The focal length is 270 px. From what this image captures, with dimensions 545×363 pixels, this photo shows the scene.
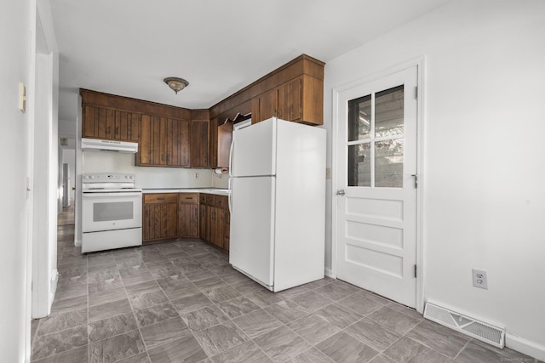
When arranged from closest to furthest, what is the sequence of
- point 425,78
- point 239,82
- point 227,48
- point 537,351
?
point 537,351 → point 425,78 → point 227,48 → point 239,82

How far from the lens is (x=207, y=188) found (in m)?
5.64

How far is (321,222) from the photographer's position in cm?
296

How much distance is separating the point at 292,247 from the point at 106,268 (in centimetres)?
234

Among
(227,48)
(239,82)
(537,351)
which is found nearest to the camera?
(537,351)

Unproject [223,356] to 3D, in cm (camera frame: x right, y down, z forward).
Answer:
(-30, 109, 165)

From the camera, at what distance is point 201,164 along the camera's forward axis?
5.11m

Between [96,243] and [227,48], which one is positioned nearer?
[227,48]

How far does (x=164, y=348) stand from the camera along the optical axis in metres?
1.73

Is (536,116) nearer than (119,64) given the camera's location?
Yes

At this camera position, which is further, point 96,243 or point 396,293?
point 96,243

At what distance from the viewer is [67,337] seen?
1832 mm

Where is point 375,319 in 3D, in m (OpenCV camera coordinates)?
(0.81, 1.09, 2.11)

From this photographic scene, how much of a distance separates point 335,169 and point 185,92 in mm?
2728

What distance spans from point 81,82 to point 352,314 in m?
4.48

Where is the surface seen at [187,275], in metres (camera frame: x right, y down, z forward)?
(-0.97, 1.08, 3.05)

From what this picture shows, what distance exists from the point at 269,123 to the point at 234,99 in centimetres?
179

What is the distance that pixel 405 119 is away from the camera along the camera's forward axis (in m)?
2.34

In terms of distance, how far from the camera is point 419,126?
225 centimetres

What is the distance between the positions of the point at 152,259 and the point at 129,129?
2218 millimetres

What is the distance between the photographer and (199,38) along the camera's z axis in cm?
262

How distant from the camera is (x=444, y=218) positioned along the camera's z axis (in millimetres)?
2102

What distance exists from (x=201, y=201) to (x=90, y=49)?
8.76ft
